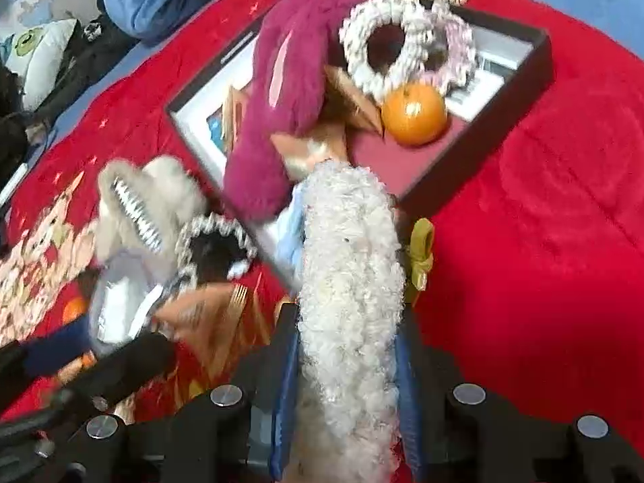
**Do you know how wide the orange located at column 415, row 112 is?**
4.0 cm

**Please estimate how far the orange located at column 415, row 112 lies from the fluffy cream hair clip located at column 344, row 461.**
19.8 cm

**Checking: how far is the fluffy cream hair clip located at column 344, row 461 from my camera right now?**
8.6 cm

